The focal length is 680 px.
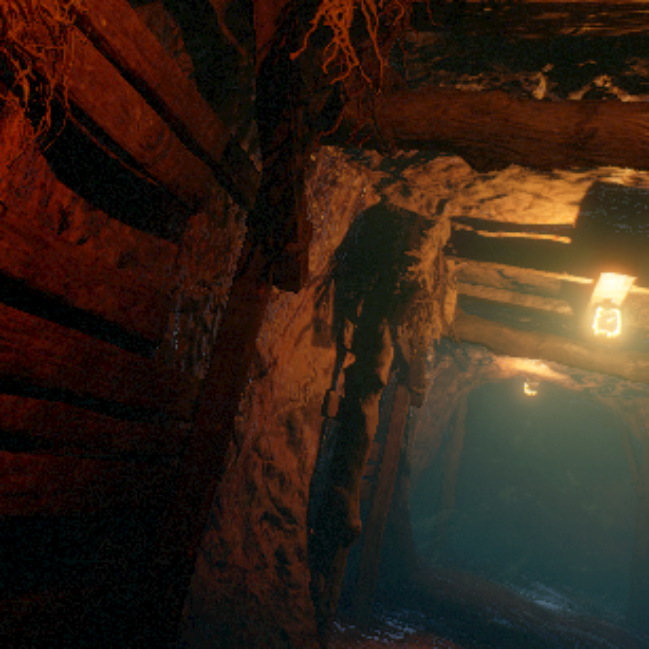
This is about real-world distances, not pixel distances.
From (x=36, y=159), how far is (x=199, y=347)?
79.5 inches

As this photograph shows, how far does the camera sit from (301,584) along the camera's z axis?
6825mm

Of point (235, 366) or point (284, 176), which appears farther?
point (235, 366)

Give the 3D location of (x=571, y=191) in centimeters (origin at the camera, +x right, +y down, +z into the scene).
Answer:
(210, -121, 624)

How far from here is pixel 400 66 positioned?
4724 mm

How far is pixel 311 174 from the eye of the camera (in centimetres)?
576

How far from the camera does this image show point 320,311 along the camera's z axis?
703 centimetres

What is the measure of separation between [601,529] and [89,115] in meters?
22.4

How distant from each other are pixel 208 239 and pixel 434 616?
29.6 feet

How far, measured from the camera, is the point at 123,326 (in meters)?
2.97

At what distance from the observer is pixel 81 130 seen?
297cm

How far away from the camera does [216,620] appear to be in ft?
20.4

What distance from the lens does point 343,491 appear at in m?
7.07

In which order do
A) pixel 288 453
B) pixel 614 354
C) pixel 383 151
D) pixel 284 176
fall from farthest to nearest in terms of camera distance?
1. pixel 614 354
2. pixel 288 453
3. pixel 383 151
4. pixel 284 176

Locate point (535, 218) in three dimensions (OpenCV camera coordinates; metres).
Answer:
(2.04, -1.11, 7.12)

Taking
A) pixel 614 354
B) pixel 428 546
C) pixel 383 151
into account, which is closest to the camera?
pixel 383 151

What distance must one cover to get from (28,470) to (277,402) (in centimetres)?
388

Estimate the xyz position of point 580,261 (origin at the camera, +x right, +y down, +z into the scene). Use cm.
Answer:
(249, -72, 735)

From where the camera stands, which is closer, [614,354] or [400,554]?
[614,354]

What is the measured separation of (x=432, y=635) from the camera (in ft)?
31.5

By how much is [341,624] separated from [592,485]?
15.2m

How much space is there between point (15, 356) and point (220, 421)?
1.51 m

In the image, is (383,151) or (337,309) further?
(337,309)
